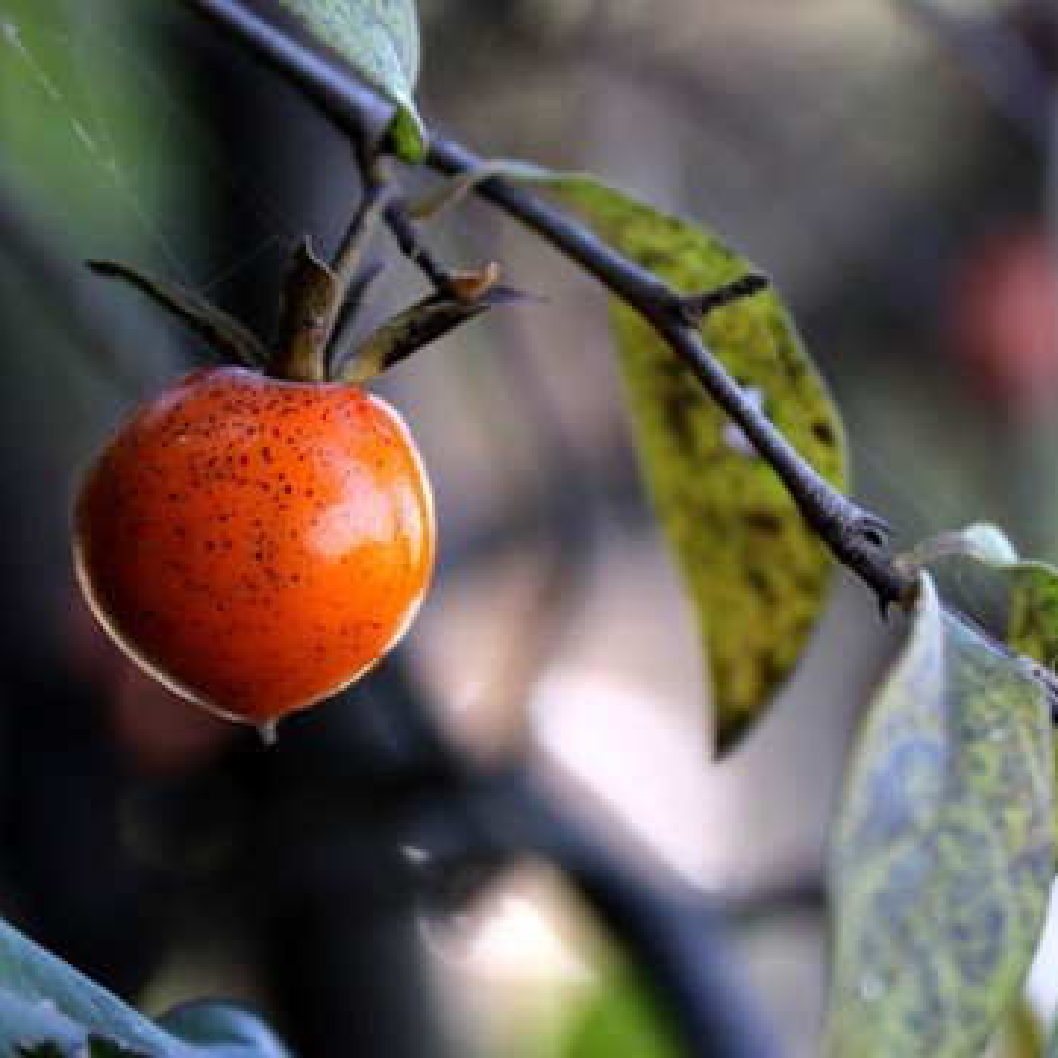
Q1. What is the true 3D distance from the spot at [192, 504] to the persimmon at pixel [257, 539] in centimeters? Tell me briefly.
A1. Just about 0.5 cm.

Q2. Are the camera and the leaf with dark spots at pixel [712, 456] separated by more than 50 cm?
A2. nope

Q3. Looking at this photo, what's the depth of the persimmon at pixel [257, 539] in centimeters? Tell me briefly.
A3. Looks like 17.1 cm.

